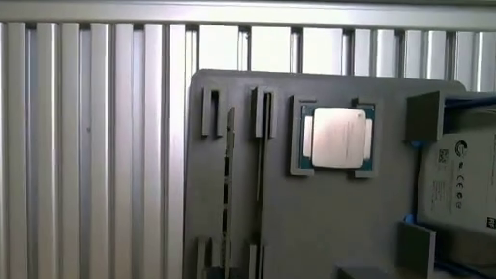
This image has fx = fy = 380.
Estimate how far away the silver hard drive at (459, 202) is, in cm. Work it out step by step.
Real span ≈ 10.5 cm
Edge pixels: (459, 108), (459, 272)
Span in pixels = 272 − 108 = 164 px
Depth = focal length × real span / span in pixels = 380 × 10.5 / 164 = 24.3 cm
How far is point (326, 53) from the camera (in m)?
0.288
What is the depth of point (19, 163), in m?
0.287
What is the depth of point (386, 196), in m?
0.285
